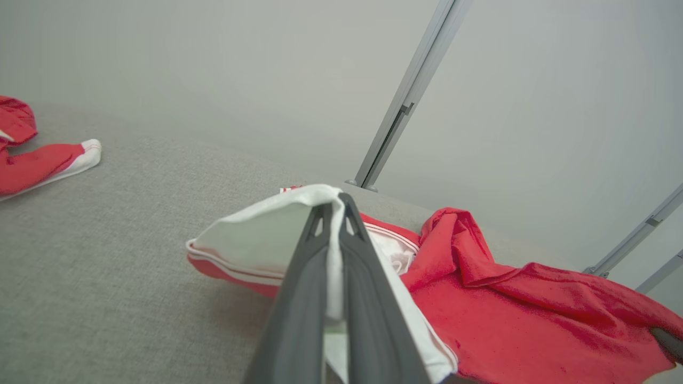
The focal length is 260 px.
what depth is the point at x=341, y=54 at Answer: 0.599 metres.
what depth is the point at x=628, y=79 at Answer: 0.658 metres.
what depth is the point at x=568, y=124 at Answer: 0.717 metres.
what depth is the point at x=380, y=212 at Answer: 0.394 metres.
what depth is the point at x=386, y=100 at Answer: 0.659 metres.
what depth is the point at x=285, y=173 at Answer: 0.396 metres.
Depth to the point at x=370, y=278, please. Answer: 0.069 metres.
